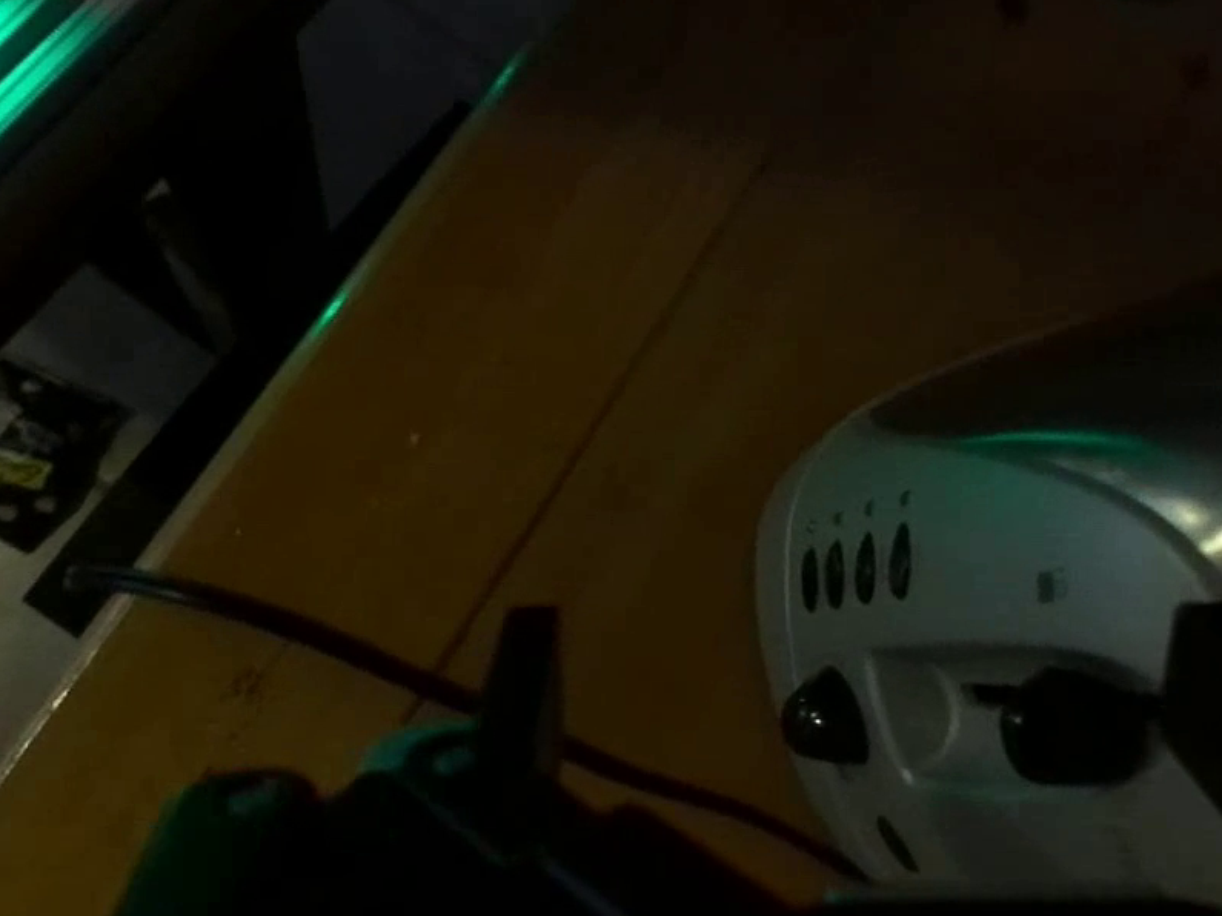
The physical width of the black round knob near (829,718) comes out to 2.1 cm.
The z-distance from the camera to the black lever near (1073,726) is 19.7 cm.
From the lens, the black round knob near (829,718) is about 27.3 cm away.
